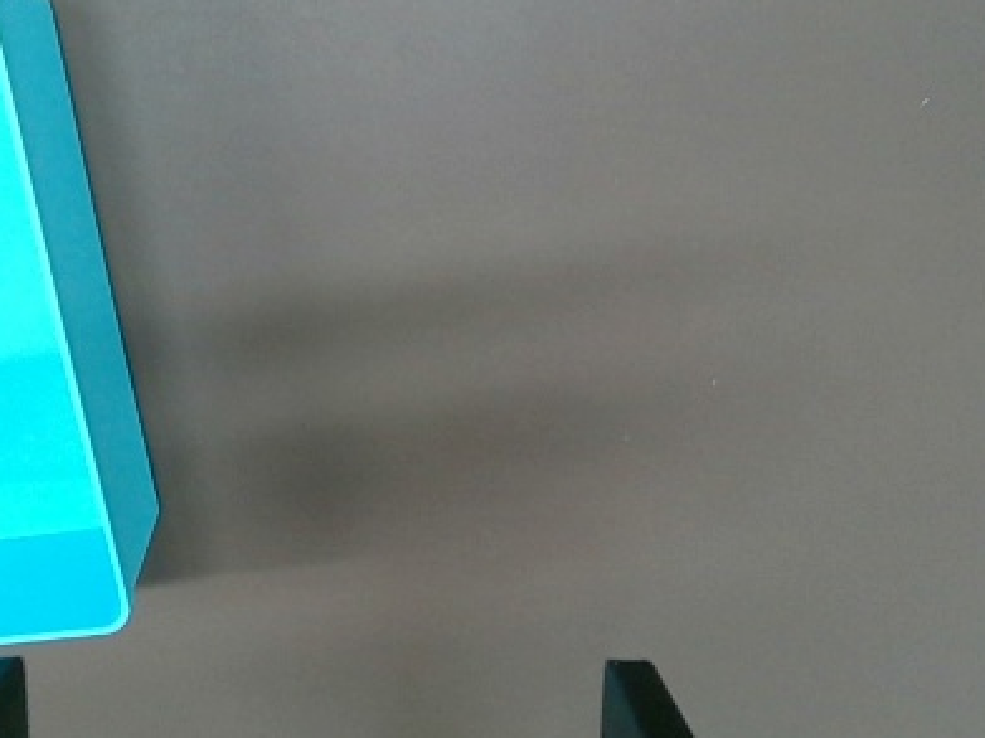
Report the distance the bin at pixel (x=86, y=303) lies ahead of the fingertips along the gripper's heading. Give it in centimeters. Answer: 31.6 cm
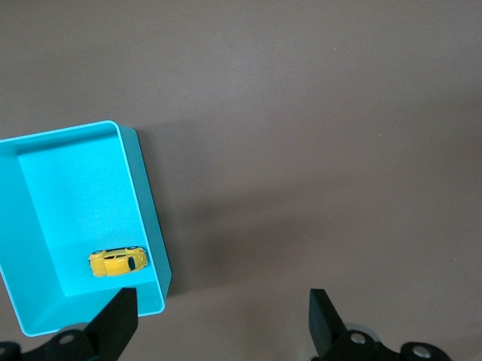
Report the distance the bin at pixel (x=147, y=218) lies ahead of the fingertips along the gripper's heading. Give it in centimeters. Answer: 32.1 cm
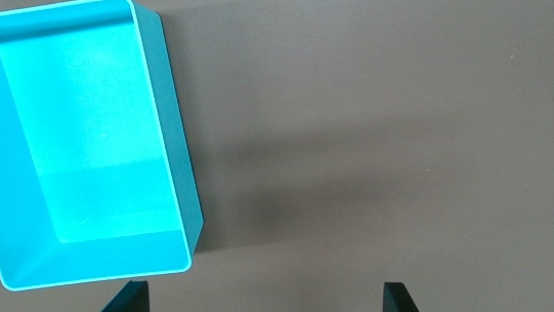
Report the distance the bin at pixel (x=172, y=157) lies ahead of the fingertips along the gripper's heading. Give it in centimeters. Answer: 29.8 cm
